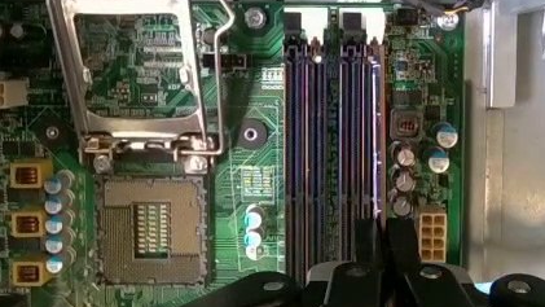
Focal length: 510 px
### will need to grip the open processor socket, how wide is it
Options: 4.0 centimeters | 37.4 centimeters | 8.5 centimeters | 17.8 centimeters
4.0 centimeters

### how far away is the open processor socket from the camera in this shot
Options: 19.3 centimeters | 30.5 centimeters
19.3 centimeters

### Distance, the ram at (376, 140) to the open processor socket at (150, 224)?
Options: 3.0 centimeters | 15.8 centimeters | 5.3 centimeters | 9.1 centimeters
9.1 centimeters

